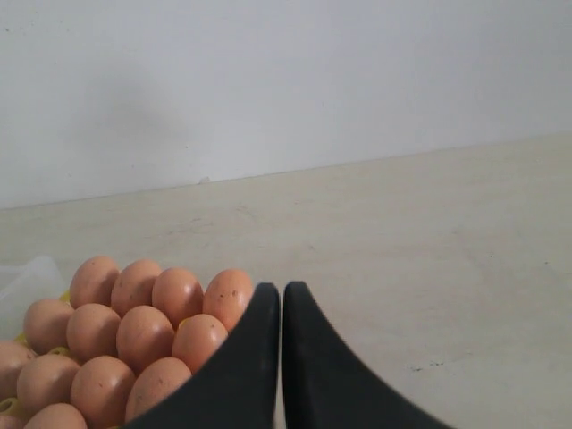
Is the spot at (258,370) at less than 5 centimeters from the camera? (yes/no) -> no
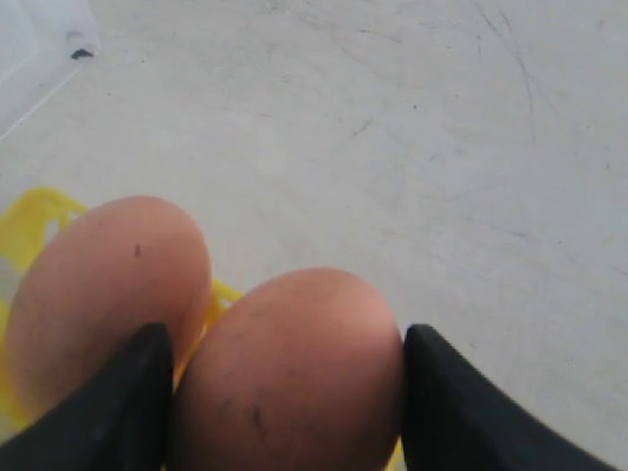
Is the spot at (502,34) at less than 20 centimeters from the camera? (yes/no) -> no
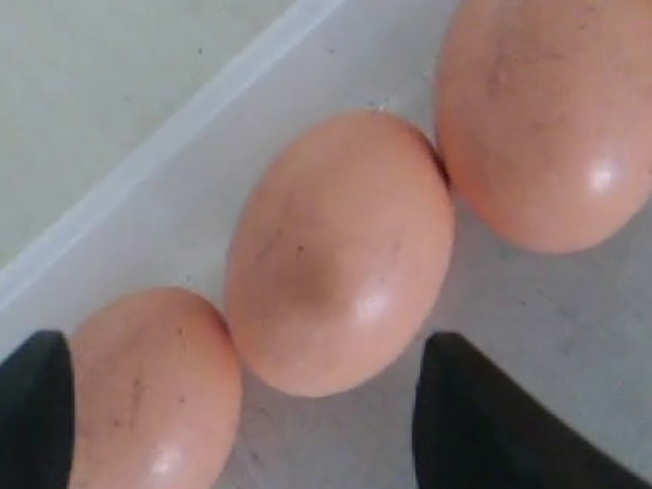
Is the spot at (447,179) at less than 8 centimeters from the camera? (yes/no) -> no
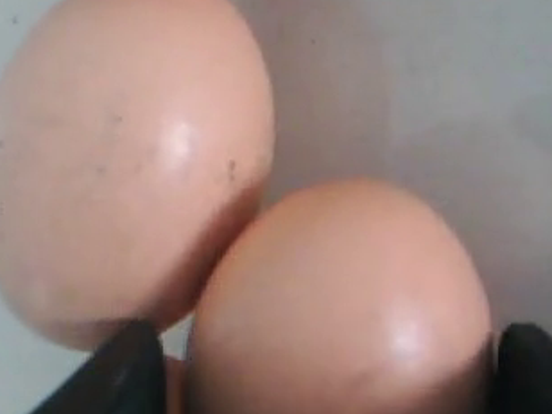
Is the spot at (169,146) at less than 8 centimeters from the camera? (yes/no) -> no
